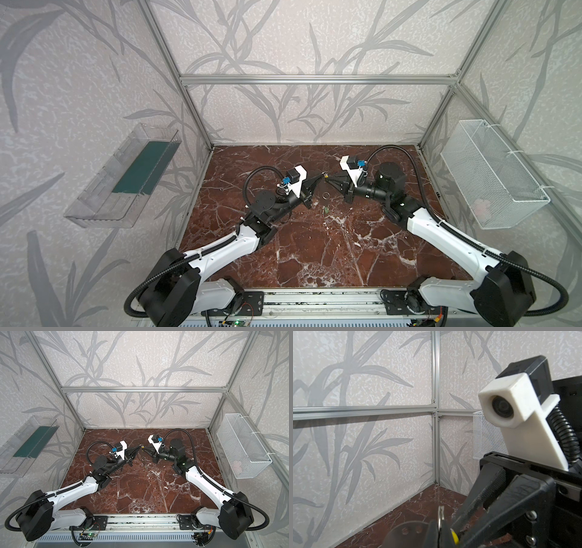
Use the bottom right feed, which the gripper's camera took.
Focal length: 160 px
Prompt: What is the distance between the camera and the point at (514, 522)?
Response: 5.0 inches

Prompt: Estimate the camera's range to the point at (374, 423).
Response: 23.8 inches

Prompt: How far into the scene is the point at (365, 443), counting from the camera?
Response: 23.1 inches

Prompt: The point at (394, 353) — depth?
Response: 25.1 inches

Prompt: the depth at the point at (466, 382)?
Response: 29.4 inches

Prompt: What distance separates the point at (488, 529) from the camera?
Response: 4.3 inches

Prompt: Range to the point at (523, 448)?
Response: 5.6 inches

